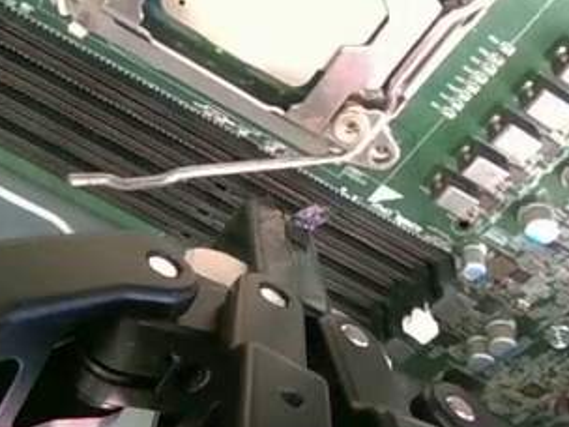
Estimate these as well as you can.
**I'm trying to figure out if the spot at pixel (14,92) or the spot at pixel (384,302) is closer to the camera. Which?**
I'd say the spot at pixel (14,92).

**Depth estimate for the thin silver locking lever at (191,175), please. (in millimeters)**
The thin silver locking lever at (191,175) sits about 199 millimeters away.

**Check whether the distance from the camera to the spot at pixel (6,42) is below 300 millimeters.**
yes

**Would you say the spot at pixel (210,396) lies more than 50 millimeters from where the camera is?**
yes

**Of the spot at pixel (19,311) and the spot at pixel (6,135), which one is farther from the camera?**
The spot at pixel (6,135) is further.

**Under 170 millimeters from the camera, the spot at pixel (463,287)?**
no

